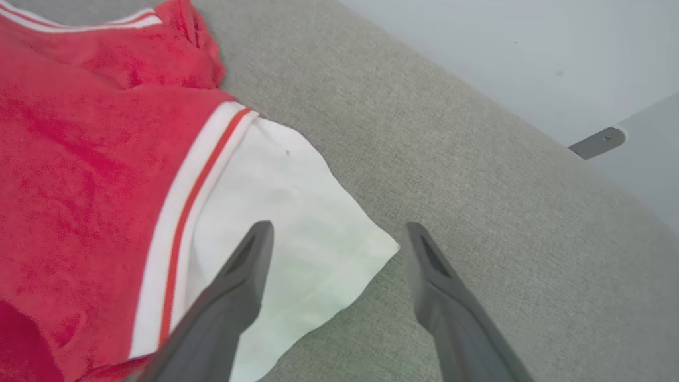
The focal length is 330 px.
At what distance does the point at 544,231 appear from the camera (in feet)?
0.76

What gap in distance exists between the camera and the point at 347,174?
214 mm

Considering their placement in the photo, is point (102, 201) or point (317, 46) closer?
point (102, 201)

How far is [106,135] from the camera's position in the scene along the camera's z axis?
170mm

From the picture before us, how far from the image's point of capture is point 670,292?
0.23m

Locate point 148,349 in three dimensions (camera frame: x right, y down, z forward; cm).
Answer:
(-8.7, 7.2, 14.3)

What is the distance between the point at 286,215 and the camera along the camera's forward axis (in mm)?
188

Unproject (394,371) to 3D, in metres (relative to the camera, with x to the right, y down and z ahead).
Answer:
(0.030, 0.098, 0.175)

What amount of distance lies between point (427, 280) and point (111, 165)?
16.9 centimetres

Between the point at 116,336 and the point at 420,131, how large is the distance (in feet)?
0.72

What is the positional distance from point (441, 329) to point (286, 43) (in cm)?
23.8

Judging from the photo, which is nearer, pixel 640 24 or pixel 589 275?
pixel 589 275

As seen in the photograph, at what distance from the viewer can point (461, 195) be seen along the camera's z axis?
9.00 inches

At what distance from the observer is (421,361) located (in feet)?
0.59

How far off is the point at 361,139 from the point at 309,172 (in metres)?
0.05

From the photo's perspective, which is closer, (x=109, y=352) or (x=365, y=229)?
(x=109, y=352)

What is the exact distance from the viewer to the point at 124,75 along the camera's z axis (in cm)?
19.2

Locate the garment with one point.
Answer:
(42, 147)
